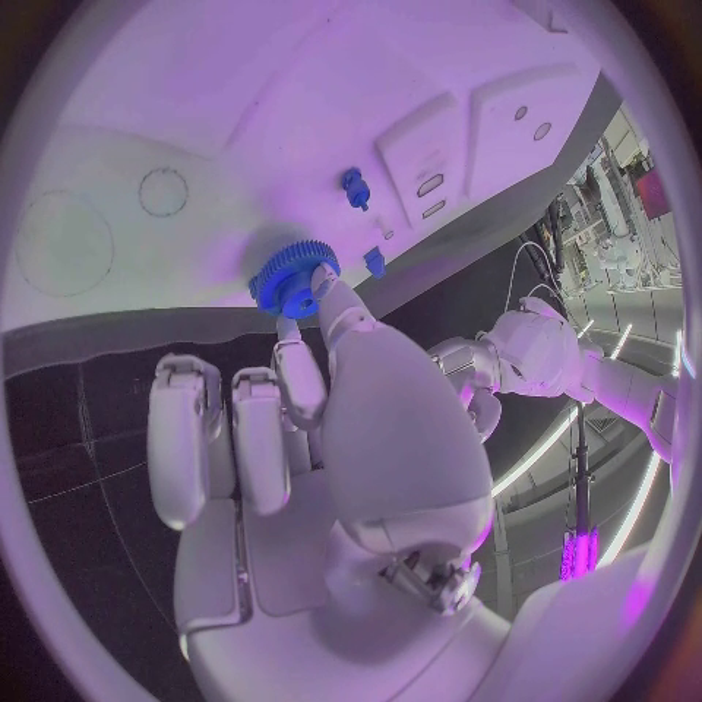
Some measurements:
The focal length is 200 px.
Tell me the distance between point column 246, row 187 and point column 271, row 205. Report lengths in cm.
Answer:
2.0 centimeters
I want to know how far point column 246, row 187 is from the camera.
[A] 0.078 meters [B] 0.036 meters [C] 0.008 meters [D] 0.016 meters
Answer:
[A]
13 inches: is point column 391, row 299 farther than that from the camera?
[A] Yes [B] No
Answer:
[A]
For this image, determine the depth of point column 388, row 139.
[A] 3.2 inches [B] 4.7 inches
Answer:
[A]
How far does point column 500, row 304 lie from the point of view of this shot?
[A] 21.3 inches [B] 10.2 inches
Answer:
[A]
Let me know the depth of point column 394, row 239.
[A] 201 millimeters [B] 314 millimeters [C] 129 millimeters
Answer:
[A]
